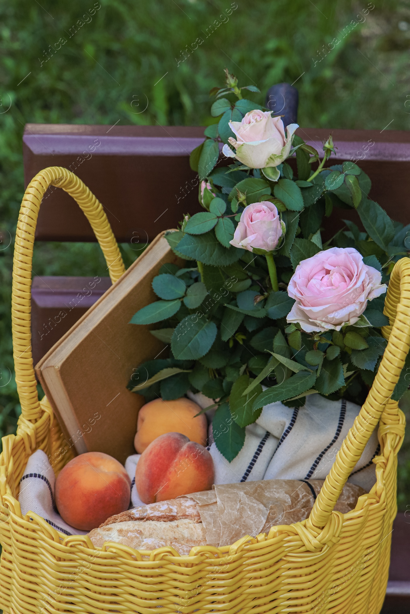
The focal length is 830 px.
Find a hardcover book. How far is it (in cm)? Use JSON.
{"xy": [105, 363], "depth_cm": 83.4}
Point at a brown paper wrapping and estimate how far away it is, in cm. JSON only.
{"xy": [261, 506], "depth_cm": 73.1}
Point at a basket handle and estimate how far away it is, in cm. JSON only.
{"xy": [26, 264], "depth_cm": 73.7}
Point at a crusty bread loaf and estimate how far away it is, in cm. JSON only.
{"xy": [217, 514], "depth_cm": 72.6}
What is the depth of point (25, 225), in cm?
73.4
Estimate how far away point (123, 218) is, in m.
0.993
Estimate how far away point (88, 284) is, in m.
1.068
